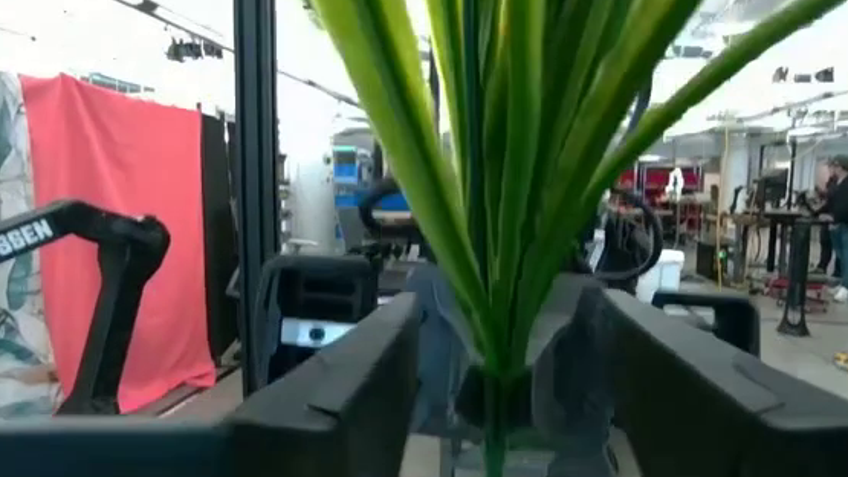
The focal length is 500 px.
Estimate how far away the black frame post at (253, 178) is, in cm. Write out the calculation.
Physical span ≈ 4.0 cm
Edges: (238, 178), (277, 178)
Span in pixels = 277 - 238 = 39 px
Depth = focal length × physical span / span in pixels = 500 × 4.0 / 39 = 51.3 cm
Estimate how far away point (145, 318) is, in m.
2.797
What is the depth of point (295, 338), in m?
0.187
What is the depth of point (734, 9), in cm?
460.0
